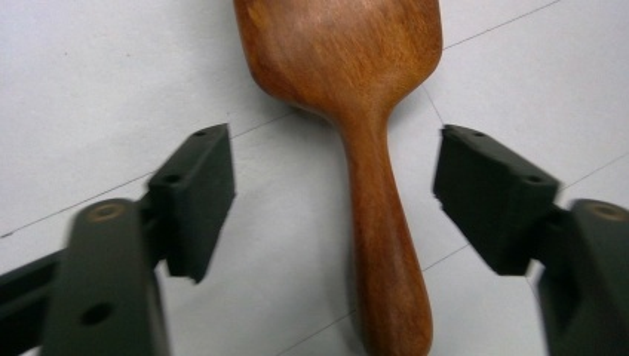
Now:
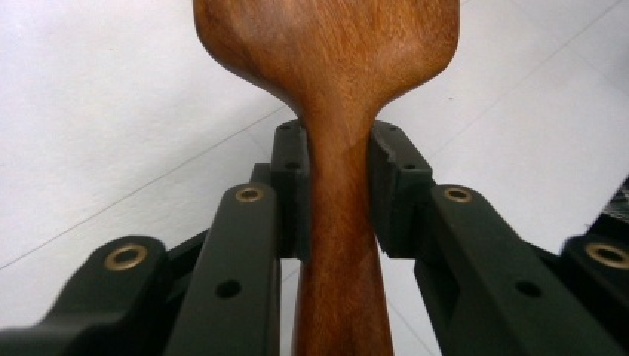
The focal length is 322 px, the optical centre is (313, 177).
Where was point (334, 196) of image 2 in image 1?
moved
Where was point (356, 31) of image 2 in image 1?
moved
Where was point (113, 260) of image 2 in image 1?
on the gripper
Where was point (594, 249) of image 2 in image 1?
on the gripper
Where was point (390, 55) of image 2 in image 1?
moved
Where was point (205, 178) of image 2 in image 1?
hidden
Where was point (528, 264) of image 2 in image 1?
on the gripper
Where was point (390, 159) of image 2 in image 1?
on the gripper
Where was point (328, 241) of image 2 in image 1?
moved
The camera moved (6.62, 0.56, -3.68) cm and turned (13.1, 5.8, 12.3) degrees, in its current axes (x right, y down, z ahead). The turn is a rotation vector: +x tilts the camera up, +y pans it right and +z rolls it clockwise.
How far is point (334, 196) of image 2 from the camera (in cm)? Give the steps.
In image 1: it moved, so can't triangulate
Depth by eye ≈ 9.8 cm
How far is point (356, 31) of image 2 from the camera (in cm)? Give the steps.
In image 1: it moved, so can't triangulate
Depth by eye ≈ 10.1 cm
